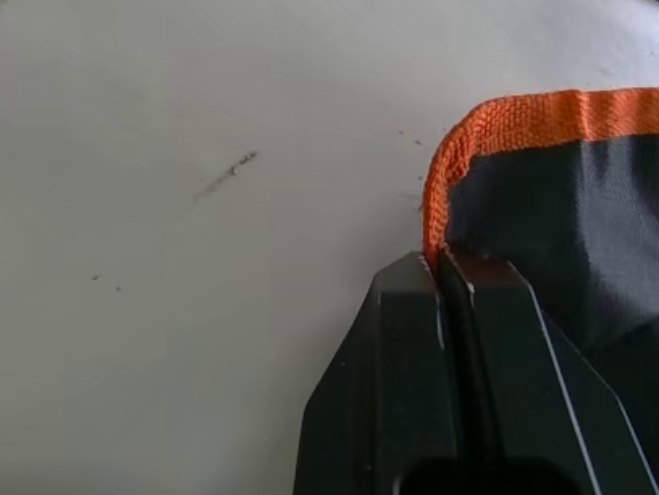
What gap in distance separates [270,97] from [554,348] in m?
0.083

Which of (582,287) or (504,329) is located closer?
(504,329)

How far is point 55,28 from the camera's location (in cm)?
11.7

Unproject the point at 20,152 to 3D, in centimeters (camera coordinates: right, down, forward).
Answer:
(-4.9, -1.5, 10.2)

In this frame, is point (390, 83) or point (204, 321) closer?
point (204, 321)

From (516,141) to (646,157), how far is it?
0.131 ft

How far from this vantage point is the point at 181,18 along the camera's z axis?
0.131 meters

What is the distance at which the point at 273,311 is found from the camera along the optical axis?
105mm

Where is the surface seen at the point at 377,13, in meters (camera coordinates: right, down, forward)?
(0.012, -0.061, 0.161)

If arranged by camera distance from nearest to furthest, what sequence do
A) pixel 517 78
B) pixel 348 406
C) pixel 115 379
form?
pixel 348 406, pixel 115 379, pixel 517 78

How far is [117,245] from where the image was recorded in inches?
3.98

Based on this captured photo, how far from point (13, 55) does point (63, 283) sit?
0.045 metres

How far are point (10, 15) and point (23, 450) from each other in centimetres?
7.7

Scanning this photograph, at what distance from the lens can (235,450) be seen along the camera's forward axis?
0.301ft

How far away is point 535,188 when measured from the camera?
0.112 metres

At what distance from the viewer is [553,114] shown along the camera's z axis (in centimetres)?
11.6

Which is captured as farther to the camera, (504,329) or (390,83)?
(390,83)

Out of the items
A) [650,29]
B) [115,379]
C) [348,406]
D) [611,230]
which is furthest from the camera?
[650,29]

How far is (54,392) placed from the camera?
8.7 cm

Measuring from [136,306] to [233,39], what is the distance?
0.065 metres

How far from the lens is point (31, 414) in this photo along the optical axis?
0.085m

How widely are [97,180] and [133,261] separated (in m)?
0.016

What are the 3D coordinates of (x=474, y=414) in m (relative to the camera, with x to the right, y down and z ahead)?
(0.014, 0.016, 0.062)
